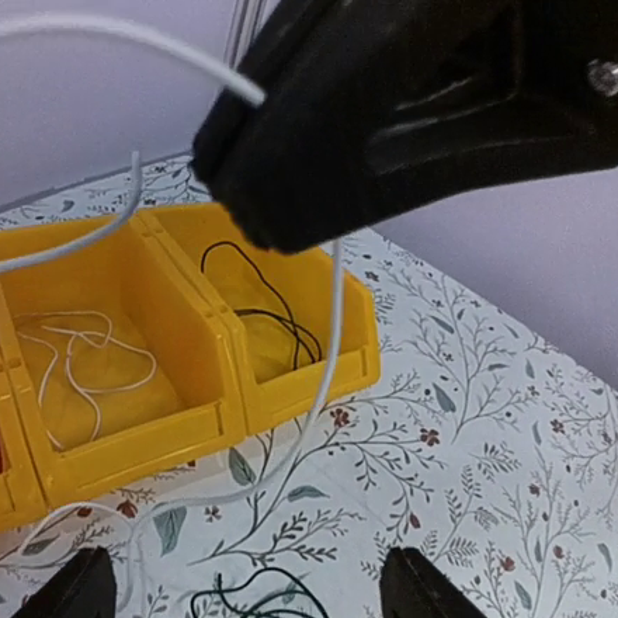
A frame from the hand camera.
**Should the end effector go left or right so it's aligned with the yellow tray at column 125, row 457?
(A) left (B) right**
A

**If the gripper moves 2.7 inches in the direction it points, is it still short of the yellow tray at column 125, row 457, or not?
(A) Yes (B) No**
A

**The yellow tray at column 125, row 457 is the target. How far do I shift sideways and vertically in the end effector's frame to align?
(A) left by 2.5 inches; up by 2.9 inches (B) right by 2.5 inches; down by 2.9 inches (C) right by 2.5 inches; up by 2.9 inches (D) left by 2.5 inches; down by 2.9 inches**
D

